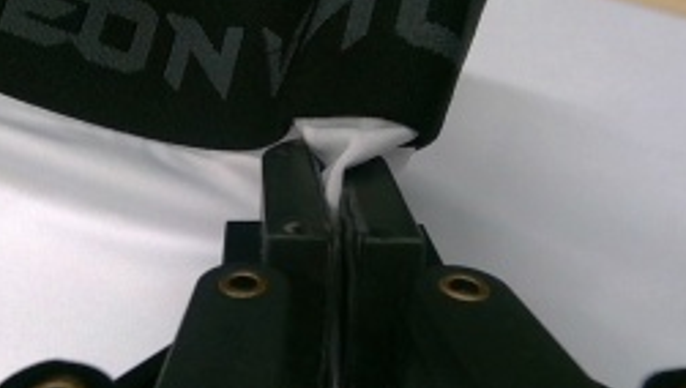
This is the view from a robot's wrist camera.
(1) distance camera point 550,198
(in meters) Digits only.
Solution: 0.169
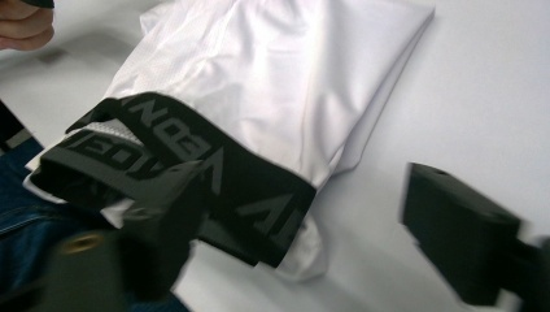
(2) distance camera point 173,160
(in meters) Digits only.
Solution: 0.137
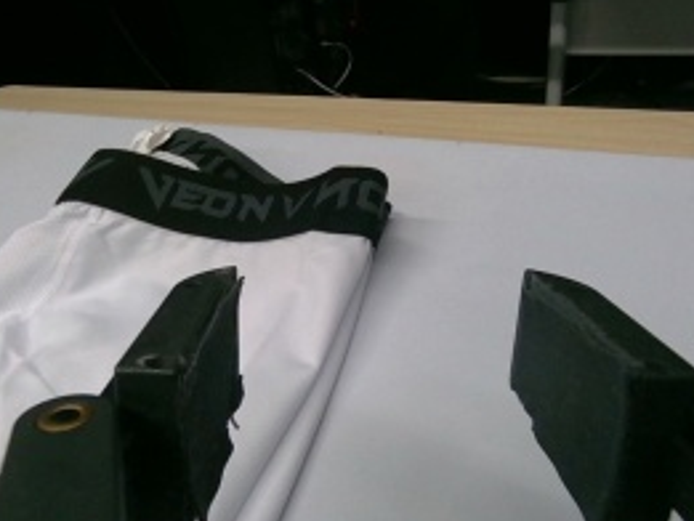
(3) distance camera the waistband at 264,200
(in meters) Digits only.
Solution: 0.270
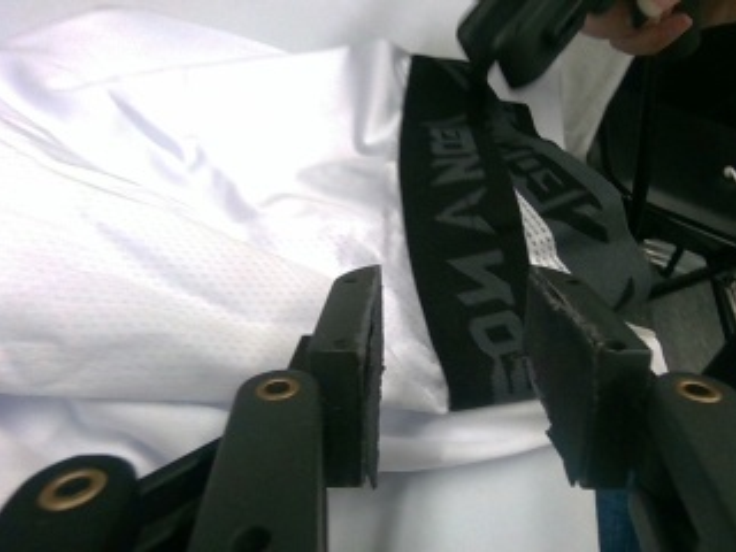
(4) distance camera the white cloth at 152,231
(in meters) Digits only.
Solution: 0.120
